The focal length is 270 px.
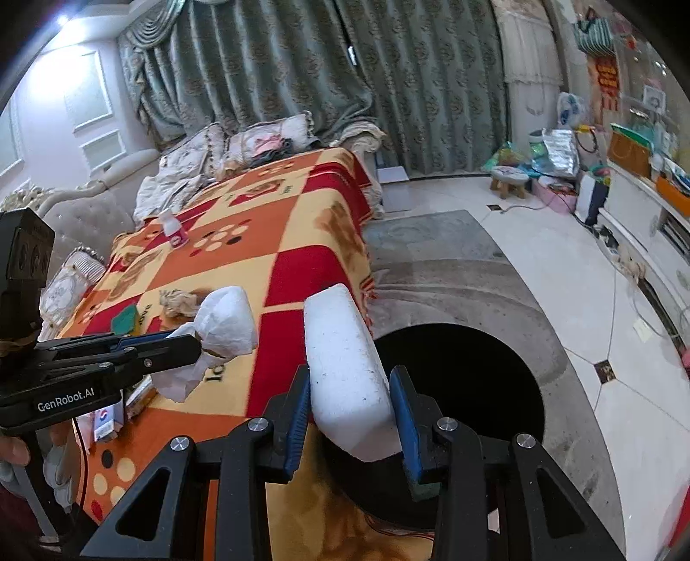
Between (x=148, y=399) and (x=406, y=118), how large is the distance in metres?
2.134

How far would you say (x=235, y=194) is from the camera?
760mm

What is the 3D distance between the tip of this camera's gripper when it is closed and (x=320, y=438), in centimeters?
10.5

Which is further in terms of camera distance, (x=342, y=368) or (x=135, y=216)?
(x=135, y=216)

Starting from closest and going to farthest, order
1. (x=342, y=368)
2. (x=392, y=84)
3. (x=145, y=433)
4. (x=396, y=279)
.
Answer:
(x=342, y=368) → (x=145, y=433) → (x=396, y=279) → (x=392, y=84)

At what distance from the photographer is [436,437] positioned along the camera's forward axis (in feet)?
0.238

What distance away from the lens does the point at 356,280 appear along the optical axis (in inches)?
20.92

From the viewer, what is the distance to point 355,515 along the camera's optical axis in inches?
9.38

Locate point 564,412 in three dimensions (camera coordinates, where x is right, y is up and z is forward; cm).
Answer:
(60.4, -29.5, 51.2)

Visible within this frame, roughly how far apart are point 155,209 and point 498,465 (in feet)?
6.235

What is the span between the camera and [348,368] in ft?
0.340

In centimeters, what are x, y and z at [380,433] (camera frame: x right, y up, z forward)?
(1.3, -5.1, 9.8)

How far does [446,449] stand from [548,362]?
0.827 meters

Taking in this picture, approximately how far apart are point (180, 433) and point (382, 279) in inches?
36.77

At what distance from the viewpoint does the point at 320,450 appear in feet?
0.640

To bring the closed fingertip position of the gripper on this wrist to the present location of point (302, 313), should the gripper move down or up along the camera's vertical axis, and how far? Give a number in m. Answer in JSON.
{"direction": "up", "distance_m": 0.029}

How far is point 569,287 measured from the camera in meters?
0.805

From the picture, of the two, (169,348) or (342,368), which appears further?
(169,348)

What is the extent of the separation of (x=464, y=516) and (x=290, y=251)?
0.401m

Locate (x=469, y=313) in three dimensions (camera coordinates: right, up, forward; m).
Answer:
(0.416, -0.022, 0.842)

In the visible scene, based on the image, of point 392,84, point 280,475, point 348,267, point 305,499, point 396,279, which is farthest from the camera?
point 392,84

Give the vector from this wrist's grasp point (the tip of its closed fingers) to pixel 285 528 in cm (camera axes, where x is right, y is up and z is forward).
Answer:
(-4.7, -12.8, 1.3)

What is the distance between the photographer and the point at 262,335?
285 mm

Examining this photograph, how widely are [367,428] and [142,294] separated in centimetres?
57.7

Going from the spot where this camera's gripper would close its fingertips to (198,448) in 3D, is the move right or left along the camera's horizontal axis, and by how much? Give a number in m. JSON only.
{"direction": "left", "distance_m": 0.048}

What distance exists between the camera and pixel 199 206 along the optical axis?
816 millimetres

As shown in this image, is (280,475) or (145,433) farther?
(145,433)
